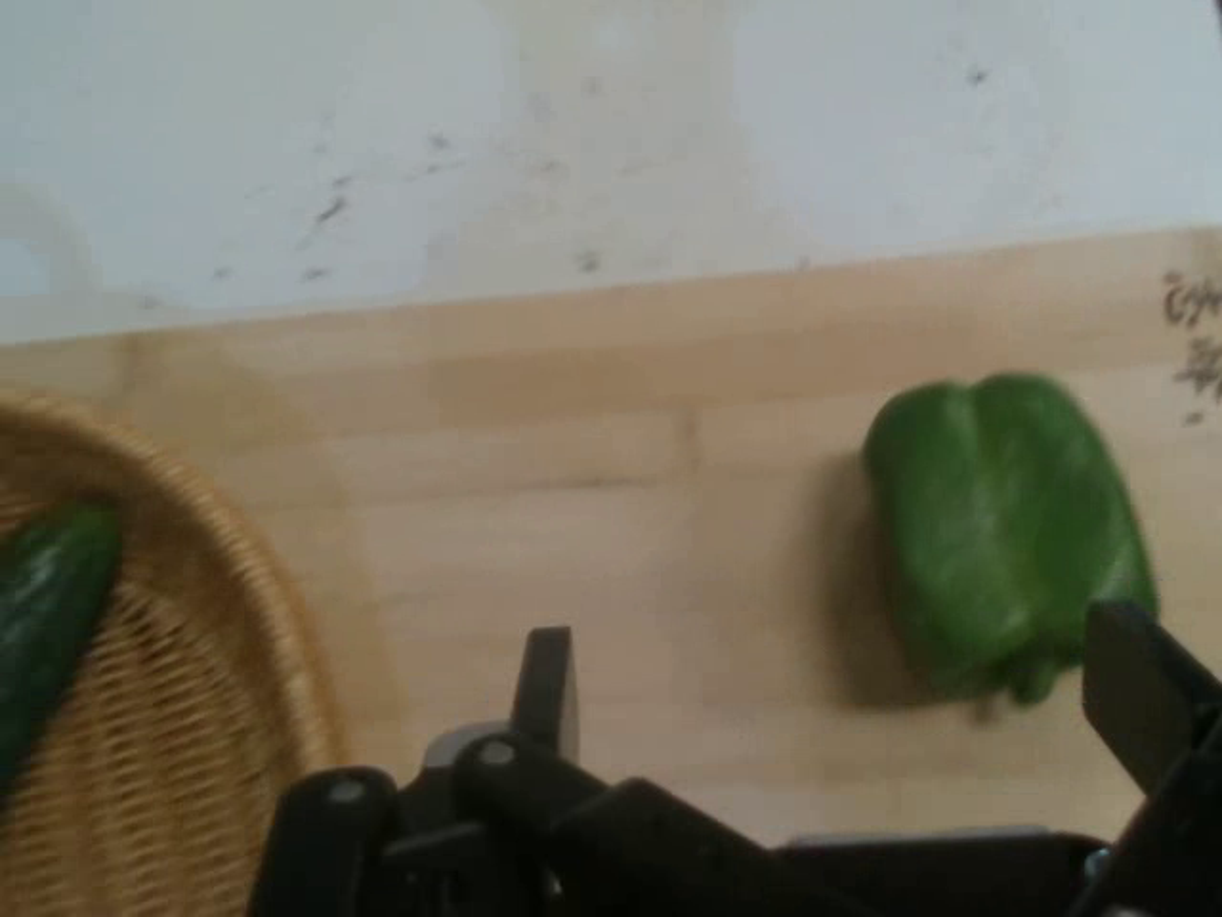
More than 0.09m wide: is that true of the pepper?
no

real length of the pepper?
0.088m

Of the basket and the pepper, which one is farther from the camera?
the basket

